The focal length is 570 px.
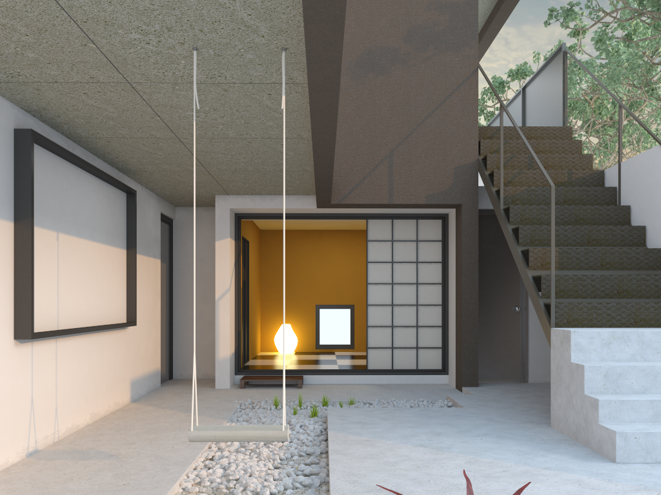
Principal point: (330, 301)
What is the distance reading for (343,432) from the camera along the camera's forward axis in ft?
13.2

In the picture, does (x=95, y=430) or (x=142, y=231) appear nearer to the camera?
(x=95, y=430)

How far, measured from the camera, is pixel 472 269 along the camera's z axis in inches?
242

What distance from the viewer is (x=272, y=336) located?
9.60m

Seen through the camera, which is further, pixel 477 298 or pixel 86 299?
pixel 477 298

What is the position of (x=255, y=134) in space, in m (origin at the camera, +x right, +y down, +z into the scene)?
(-0.53, -1.20, 4.08)

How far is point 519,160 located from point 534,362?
7.39 feet

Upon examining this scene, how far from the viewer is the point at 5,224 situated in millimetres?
3365

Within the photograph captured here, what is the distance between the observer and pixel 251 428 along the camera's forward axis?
2.67 m

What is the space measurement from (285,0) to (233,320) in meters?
4.74

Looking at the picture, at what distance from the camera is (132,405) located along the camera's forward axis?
17.8 feet

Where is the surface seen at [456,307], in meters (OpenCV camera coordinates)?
(1.42, 0.07, 6.41)

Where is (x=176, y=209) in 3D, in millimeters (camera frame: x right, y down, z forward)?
(-1954, -1163, 7233)

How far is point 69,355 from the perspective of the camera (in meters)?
4.21

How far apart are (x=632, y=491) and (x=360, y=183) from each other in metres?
4.18

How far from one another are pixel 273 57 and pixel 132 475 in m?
2.38

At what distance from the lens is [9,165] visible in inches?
134

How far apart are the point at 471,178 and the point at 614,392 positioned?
124 inches

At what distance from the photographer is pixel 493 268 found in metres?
6.57

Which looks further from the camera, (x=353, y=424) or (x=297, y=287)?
(x=297, y=287)

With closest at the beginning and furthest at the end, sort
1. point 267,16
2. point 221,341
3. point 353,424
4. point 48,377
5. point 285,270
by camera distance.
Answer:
1. point 267,16
2. point 48,377
3. point 353,424
4. point 221,341
5. point 285,270

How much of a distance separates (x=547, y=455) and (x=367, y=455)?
108 cm

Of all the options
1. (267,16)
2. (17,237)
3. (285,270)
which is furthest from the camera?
(285,270)
